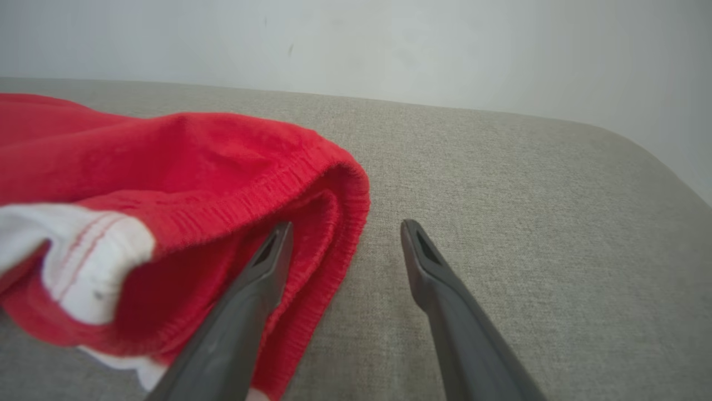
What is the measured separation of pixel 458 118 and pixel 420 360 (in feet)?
0.768

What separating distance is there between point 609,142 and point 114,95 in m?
0.487

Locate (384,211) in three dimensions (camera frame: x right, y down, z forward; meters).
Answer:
(0.016, -0.006, 0.156)

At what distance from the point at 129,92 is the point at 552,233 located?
36.2 centimetres

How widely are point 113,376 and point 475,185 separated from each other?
207 millimetres

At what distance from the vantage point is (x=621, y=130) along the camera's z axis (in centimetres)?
42.6

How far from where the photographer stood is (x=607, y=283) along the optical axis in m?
0.140

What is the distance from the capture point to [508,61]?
0.378 meters

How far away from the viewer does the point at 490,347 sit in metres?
0.063

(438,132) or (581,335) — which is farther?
(438,132)

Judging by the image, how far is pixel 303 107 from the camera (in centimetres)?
24.6

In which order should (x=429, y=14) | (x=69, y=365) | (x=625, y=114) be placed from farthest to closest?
(x=625, y=114) > (x=429, y=14) > (x=69, y=365)

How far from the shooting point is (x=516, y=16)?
1.122 ft

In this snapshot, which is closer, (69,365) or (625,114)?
(69,365)

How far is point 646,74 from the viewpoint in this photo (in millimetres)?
368

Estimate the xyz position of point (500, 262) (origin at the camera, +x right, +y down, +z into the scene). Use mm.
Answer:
(75, 21, 141)

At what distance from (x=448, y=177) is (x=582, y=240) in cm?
8.8

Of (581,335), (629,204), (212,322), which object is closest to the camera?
(212,322)

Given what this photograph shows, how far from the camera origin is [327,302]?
0.377ft

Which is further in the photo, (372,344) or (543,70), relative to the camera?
(543,70)

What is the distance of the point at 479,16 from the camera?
1.134ft

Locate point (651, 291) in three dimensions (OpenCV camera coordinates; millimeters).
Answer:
(160, 38, 139)

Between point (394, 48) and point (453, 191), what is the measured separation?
303mm
